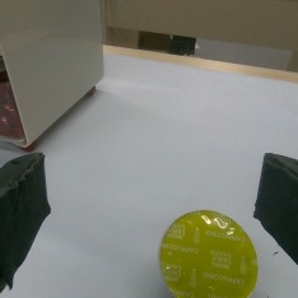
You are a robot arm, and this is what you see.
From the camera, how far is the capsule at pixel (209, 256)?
Around 0.153 m.
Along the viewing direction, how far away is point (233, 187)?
Around 0.244 m.
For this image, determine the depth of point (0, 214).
Around 0.064 m.
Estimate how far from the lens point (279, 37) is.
Around 1.505 m.
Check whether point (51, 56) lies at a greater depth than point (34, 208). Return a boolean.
True
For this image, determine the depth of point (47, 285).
Around 0.169 m.
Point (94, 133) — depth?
Around 0.292 m.
